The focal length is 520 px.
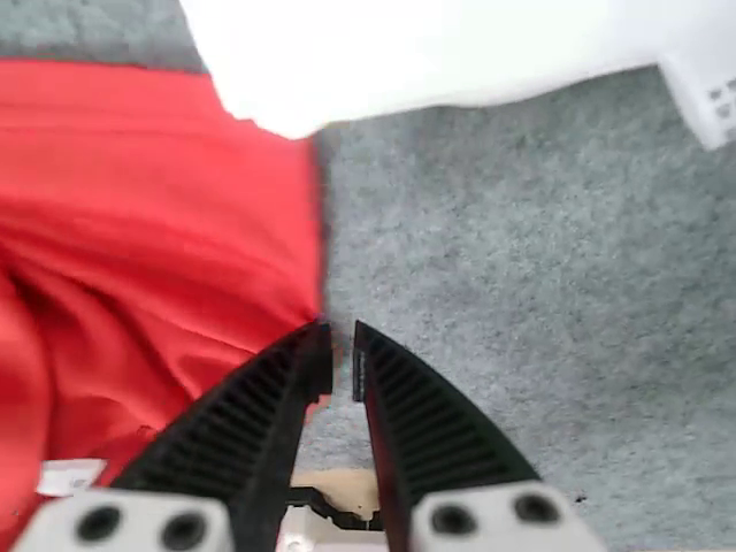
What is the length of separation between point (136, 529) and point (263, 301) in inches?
3.64

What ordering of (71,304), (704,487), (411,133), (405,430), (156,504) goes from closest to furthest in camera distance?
(156,504)
(405,430)
(411,133)
(71,304)
(704,487)

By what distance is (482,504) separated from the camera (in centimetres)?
7.6

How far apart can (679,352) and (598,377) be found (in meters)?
0.026

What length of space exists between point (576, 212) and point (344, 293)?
0.071 m

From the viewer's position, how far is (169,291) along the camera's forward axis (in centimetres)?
15.6

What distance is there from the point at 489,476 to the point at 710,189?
0.102 m

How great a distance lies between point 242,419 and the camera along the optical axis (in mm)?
97

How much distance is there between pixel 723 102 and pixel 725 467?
0.600ft

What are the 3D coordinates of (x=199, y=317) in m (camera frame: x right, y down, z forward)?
(-0.049, 0.015, 0.159)

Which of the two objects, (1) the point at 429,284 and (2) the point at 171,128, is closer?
(2) the point at 171,128

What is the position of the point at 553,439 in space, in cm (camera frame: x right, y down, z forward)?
(7.4, 6.6, 20.3)

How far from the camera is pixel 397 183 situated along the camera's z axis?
0.454ft

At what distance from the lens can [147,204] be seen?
0.465ft

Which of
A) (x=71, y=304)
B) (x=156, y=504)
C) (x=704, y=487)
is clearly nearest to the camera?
(x=156, y=504)

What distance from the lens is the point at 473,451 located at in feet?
0.295

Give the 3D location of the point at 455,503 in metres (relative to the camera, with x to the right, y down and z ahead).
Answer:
(0.014, 0.034, 0.076)

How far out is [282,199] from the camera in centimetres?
14.1

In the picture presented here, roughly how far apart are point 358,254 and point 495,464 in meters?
0.079

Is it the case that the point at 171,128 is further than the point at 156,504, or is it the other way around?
the point at 171,128

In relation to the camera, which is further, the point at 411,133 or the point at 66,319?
the point at 66,319

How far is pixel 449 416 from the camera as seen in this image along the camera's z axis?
0.321 ft

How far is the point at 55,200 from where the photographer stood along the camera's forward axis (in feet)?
0.468
